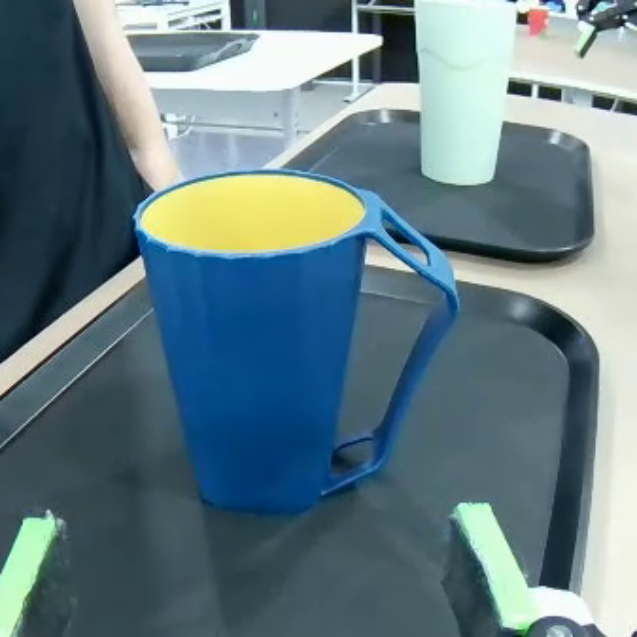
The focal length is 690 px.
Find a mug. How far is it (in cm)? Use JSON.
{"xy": [269, 350], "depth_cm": 21.5}
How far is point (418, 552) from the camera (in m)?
0.243
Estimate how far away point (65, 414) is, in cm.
32.1
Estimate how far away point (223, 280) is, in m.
0.201
